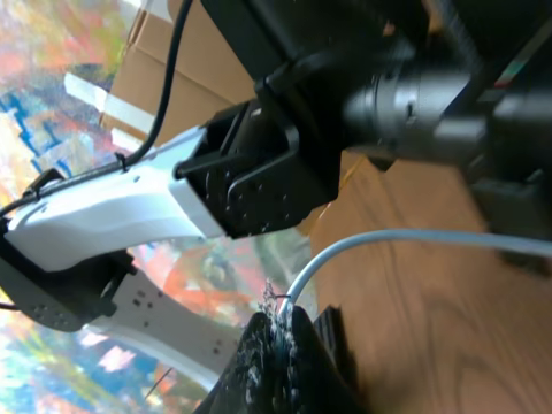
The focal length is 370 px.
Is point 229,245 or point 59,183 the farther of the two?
point 229,245

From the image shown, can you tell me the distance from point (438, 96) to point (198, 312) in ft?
3.71

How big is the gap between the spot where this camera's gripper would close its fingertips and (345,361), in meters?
0.53

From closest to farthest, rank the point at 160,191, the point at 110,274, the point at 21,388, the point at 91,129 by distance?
the point at 160,191
the point at 110,274
the point at 91,129
the point at 21,388

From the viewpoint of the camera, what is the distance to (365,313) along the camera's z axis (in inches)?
23.20

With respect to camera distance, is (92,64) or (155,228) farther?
(92,64)

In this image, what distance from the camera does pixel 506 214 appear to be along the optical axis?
0.10m

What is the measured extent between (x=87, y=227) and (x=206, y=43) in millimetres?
669

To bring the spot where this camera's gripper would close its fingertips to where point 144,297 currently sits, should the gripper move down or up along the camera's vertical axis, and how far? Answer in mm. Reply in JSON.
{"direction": "down", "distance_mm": 59}

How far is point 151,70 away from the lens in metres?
0.84

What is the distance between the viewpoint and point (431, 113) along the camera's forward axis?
13.2 cm

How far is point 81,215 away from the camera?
0.810 feet

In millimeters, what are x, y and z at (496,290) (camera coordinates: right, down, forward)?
(233, 88, 396)

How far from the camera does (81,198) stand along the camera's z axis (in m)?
0.25

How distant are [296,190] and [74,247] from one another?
183mm

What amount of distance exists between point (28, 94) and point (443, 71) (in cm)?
100.1

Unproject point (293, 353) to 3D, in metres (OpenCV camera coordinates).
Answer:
(0.003, 0.027, 0.069)

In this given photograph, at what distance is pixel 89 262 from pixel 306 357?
32.2cm

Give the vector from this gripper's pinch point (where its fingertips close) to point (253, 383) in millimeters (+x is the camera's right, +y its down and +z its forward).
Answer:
(-2, -7, -37)

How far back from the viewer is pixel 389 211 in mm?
678

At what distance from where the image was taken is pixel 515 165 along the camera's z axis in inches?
3.69

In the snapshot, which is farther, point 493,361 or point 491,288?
point 491,288

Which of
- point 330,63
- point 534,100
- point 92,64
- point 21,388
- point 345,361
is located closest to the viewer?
point 534,100

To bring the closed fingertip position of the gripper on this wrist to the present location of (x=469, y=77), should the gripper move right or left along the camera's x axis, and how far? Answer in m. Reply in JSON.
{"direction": "right", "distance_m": 0.062}

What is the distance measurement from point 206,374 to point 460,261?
330 mm

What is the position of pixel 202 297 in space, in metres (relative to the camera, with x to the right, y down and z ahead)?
(-0.223, 0.275, 1.136)

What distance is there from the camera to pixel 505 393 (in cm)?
33.4
